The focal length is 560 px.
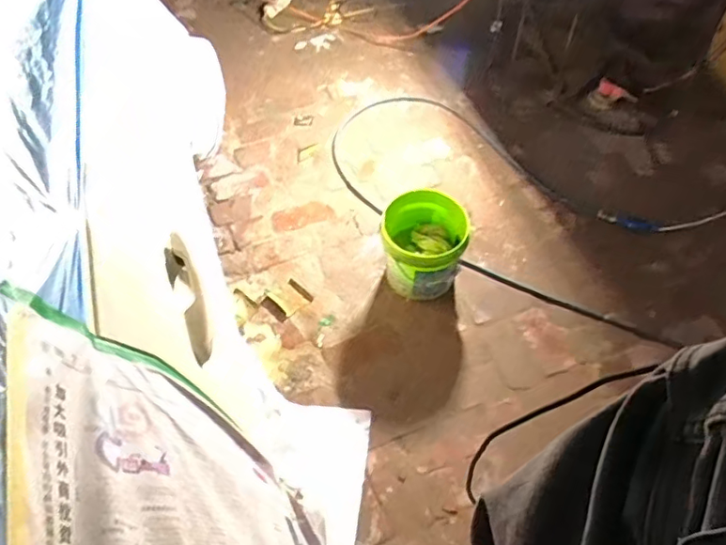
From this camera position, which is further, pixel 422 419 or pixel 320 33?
pixel 320 33

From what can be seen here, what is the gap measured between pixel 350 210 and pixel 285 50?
2.342 ft

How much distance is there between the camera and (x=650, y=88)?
229.3 centimetres

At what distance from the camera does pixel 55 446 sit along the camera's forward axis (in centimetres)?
39.5

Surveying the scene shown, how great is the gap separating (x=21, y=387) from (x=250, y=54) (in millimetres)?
2004

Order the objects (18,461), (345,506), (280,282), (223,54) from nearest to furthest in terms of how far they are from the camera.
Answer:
(18,461)
(345,506)
(280,282)
(223,54)

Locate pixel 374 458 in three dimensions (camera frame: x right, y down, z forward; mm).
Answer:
(32, 485, 1434)

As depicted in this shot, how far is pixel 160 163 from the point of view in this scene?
173.8cm

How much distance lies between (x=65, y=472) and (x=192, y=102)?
1575 mm

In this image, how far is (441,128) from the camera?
1.97m

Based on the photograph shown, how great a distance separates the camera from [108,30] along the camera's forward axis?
62.73 inches

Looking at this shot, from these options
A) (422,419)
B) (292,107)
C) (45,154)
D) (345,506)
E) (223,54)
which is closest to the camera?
(45,154)

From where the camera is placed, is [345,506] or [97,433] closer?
[97,433]

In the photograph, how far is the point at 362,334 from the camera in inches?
63.78

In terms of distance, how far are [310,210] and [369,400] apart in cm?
67.5

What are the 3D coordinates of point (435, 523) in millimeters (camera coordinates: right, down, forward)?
(184, 636, 1372)

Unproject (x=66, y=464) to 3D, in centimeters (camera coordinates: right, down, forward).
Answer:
(-20.5, 13.4, 39.5)

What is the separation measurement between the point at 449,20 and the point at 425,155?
0.55 metres

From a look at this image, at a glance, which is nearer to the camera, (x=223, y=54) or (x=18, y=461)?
(x=18, y=461)

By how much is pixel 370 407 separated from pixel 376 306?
0.30m

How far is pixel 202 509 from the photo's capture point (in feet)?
1.65

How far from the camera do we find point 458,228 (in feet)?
5.47

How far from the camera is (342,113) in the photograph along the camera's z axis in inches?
77.37
